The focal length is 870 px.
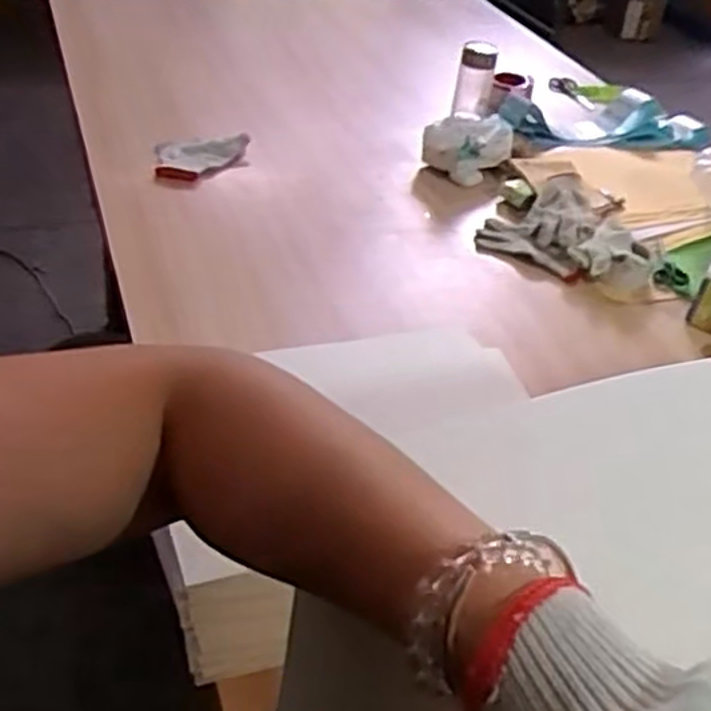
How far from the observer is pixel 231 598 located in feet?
2.229

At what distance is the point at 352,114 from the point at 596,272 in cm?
59.9

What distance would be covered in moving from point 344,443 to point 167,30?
5.467 feet

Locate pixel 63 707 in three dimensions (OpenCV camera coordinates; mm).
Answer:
(-479, 577, 1483)

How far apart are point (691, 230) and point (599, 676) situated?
125.7cm

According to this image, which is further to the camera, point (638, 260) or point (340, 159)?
point (340, 159)

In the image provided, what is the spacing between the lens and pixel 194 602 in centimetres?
67.7

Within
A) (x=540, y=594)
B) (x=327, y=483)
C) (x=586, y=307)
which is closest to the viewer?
(x=540, y=594)

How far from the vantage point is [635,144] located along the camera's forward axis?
5.530 ft

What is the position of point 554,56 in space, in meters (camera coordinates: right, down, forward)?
(0.465, -0.699, 1.983)

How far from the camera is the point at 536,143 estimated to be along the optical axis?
5.345 ft

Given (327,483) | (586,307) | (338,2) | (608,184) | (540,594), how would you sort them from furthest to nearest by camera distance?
1. (338,2)
2. (608,184)
3. (586,307)
4. (327,483)
5. (540,594)

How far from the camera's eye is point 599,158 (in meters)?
1.576

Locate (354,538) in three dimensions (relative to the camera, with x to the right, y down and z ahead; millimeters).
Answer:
(0, 64, 309)

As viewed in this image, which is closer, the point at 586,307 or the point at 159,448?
the point at 159,448

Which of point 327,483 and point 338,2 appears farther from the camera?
point 338,2

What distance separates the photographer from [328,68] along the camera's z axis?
192.4cm

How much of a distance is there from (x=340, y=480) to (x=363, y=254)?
972 mm

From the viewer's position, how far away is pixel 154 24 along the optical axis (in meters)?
1.803

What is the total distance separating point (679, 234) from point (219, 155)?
2.483ft

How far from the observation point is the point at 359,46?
77.63 inches

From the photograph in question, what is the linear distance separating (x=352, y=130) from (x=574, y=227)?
0.467 m

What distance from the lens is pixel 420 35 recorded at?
81.60 inches
